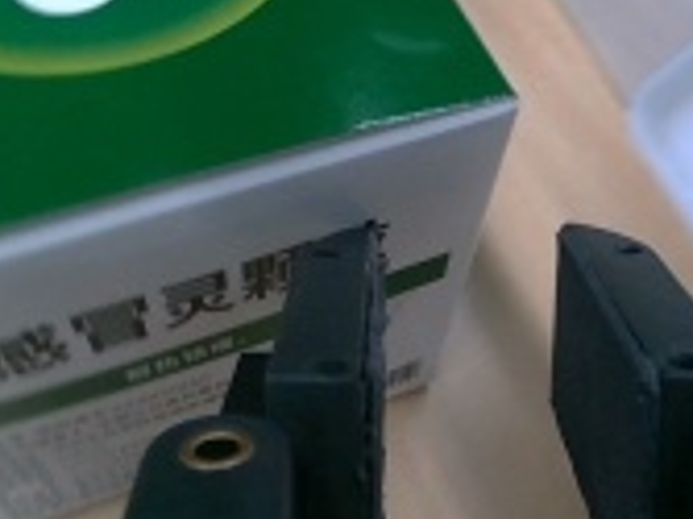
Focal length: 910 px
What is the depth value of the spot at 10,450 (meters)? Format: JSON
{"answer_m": 0.120}

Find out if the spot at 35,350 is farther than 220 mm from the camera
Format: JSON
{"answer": false}

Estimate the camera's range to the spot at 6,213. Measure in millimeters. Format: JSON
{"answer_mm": 89}

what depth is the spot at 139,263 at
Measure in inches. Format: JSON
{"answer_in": 3.9}

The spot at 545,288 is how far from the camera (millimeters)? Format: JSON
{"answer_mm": 173}

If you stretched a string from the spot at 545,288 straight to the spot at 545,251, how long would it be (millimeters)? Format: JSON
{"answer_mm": 8}

